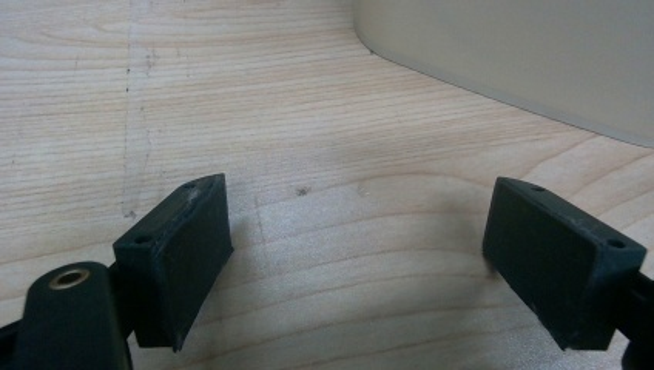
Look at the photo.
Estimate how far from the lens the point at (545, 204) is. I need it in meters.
0.073m
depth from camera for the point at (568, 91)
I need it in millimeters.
114mm
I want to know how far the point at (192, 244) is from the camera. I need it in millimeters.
71mm
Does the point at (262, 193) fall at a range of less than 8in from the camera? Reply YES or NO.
YES
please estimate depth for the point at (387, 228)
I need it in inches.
4.1in
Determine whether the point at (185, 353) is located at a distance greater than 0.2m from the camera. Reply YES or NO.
NO
